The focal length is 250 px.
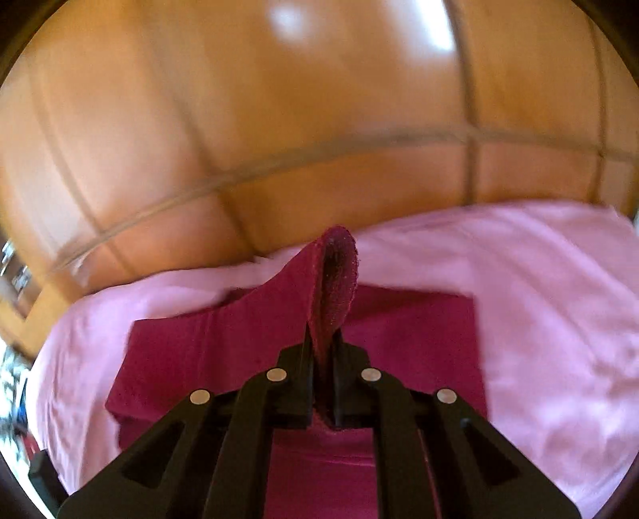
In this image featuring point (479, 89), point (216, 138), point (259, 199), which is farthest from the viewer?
point (259, 199)

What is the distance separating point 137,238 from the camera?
1.513 feet

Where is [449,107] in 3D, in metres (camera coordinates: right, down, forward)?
(0.189, -0.227, 0.266)

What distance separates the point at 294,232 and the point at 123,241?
0.433 meters

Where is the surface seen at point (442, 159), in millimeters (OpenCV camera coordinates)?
(193, -164, 325)

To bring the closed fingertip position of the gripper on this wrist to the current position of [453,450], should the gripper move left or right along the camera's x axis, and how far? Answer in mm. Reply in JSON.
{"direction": "right", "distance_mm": 33}

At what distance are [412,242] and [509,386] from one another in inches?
9.14

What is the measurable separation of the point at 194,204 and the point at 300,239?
216 mm

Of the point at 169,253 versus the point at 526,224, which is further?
the point at 169,253

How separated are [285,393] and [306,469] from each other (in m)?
0.137

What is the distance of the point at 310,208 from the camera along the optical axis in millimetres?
416

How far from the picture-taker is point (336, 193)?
393 millimetres

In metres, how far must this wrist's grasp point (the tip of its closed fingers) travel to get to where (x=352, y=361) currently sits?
0.042

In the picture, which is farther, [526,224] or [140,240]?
[140,240]

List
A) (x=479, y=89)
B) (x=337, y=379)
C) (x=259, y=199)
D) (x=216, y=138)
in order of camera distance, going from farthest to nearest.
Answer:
(x=259, y=199), (x=216, y=138), (x=479, y=89), (x=337, y=379)

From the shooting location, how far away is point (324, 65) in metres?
0.251

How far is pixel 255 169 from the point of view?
0.370m

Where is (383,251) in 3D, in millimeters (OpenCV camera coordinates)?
(90, -18, 336)

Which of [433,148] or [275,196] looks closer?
[433,148]

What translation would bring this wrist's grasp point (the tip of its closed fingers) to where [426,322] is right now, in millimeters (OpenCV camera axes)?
(99, 17, 81)

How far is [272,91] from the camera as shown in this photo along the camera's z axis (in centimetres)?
28.0

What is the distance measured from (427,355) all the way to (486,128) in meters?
0.340

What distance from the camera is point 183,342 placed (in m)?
0.258

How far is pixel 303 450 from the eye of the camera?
15.5 centimetres

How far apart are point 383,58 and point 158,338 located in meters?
0.480

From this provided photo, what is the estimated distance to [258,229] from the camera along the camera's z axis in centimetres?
45.0

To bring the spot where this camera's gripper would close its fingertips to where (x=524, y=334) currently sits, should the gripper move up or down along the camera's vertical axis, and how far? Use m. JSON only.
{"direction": "down", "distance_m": 0.039}
